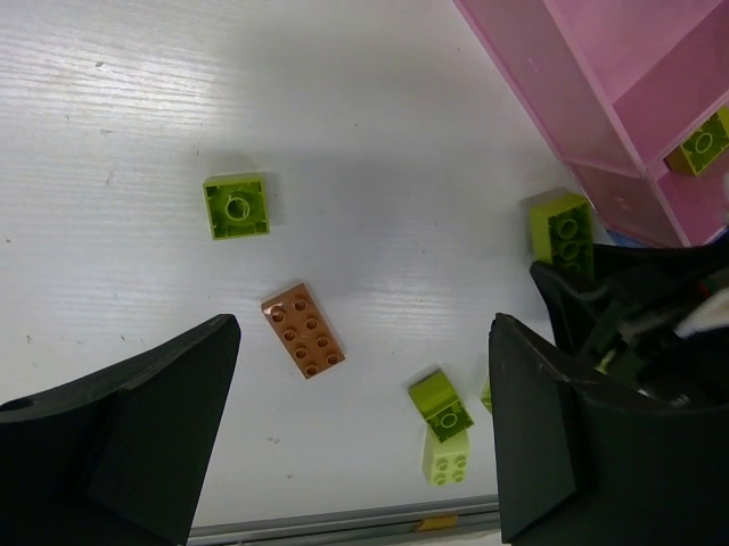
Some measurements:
[request] Is the width of the square lime plastic brick @ 234,196 shorter than 70 mm?
A: No B: Yes
[reply] B
[request] Is the thin orange-brown plastic brick @ 292,313 less broad than 60 mm?
A: No B: Yes
[reply] B
[request] On screen, must the square lime plastic brick @ 234,196 move down or up to reach the thin orange-brown plastic brick @ 292,313?
A: down B: up
[reply] A
[request] Horizontal centring check: should the square lime plastic brick @ 234,196 move left or right, with the camera held still?
A: left B: right
[reply] B
